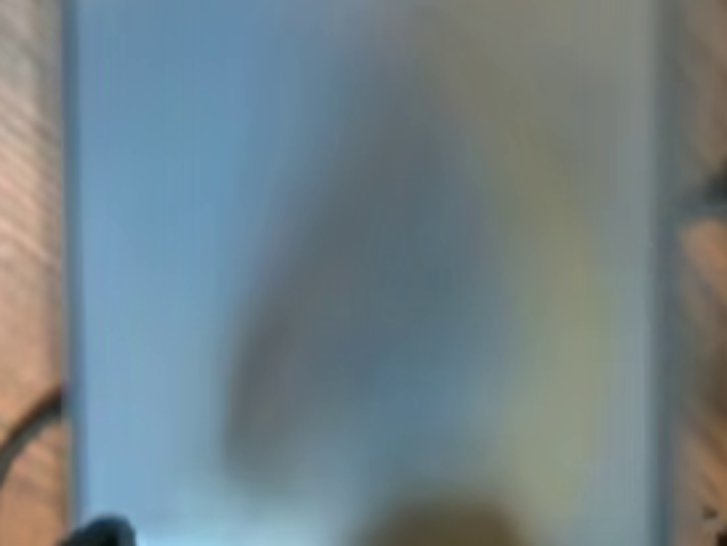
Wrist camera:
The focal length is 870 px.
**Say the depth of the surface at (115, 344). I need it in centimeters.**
Around 21 centimeters.

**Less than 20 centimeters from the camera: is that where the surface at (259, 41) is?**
Yep.

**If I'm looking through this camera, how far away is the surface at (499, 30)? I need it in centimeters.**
Around 15 centimeters.

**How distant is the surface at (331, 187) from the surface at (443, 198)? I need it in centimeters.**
Around 2 centimeters.

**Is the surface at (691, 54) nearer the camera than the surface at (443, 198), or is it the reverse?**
The surface at (691, 54).

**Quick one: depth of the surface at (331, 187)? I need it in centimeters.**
Around 17 centimeters.

